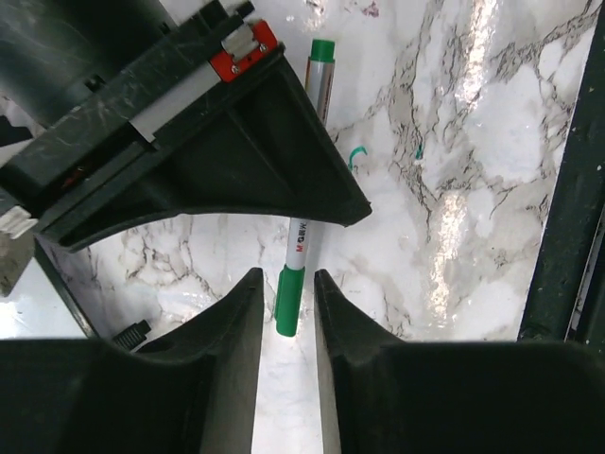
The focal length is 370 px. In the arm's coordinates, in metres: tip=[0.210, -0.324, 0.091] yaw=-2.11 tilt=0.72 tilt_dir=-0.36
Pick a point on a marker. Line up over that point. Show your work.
Marker: at (319, 65)
Spot straight below the gripper: (301, 260)
Gap right in the image ≈ 0.011 m
Gap up in the image ≈ 0.082 m
Image right, in the arm's axes = (cos(yaw), sin(yaw)) = (cos(-2.11), sin(-2.11)) = (-0.513, -0.858)
Image up, in the arm's axes = (-sin(yaw), cos(yaw)) = (0.858, -0.513)
Move = gap right × image right + gap up × image up = 0.011 × (-0.513, -0.858) + 0.082 × (0.858, -0.513) = (0.065, -0.052) m
Target = tip + move = (0.210, -0.324) + (0.065, -0.052) = (0.275, -0.376) m
Length of the move = √(0.065² + (-0.052)²) = 0.083 m
Lined up before moving (within 0.02 m)? 0.083 ≥ 0.02, so no
